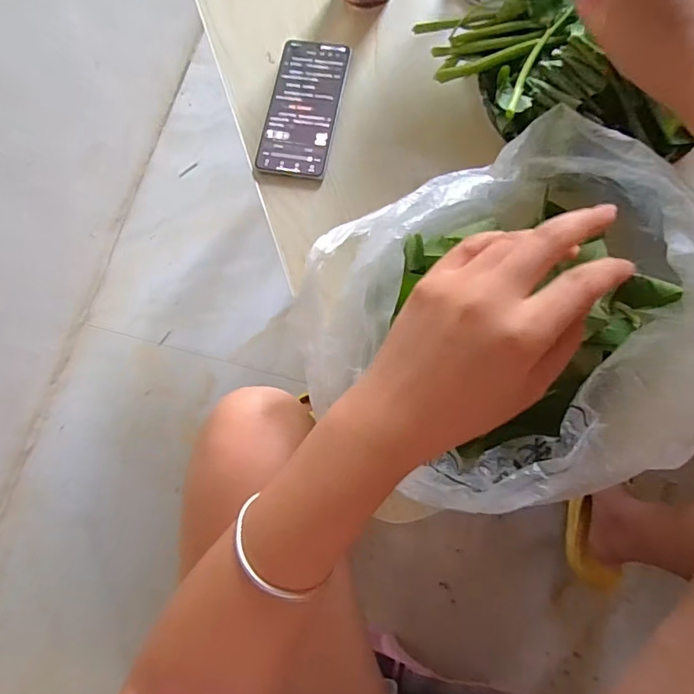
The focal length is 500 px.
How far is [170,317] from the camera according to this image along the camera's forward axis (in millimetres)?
942

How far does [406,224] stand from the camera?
294mm

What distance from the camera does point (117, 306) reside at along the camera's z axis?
0.944 m

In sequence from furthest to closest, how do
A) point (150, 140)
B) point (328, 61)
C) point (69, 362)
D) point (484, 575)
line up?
point (150, 140) → point (69, 362) → point (484, 575) → point (328, 61)

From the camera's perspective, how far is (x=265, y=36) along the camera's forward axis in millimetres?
558

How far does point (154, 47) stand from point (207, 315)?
1.786 ft

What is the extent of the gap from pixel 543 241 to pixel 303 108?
1.263ft

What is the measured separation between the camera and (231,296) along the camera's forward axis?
942mm

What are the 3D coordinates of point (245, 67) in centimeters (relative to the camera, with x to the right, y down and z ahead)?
(-11.3, -31.3, 55.1)

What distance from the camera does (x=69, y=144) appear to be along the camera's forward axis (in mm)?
822

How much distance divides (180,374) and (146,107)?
0.541 m

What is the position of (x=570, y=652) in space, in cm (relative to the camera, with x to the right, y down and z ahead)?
(34.3, 46.7, 77.4)

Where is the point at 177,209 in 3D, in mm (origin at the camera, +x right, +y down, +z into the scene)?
(-338, -275, 991)

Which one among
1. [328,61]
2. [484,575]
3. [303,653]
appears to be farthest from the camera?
[484,575]

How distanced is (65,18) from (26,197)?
0.286 m

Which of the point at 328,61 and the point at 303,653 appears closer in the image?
the point at 303,653

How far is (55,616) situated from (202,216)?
0.733 meters

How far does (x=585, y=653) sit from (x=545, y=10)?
2.805 ft

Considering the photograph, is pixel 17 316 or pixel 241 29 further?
pixel 17 316

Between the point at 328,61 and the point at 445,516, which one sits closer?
the point at 328,61

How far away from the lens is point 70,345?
918mm

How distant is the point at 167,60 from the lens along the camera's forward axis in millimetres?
1020

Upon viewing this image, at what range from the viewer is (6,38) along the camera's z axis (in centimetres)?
68.6
